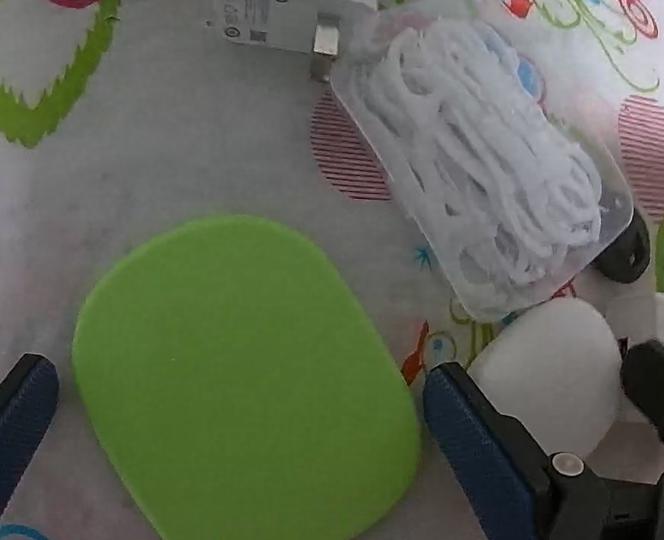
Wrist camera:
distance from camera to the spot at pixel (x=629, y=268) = 0.138m
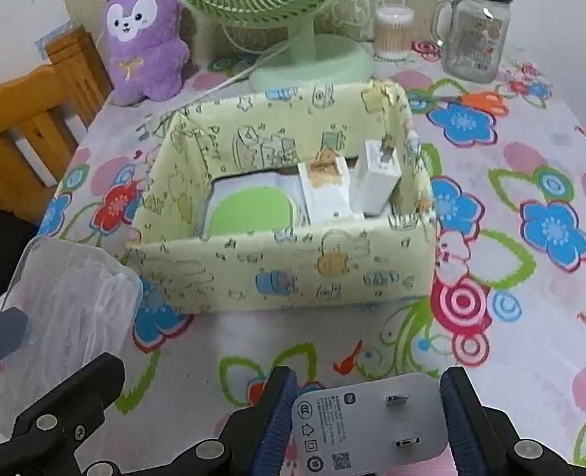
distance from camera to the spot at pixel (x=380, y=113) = 0.308m
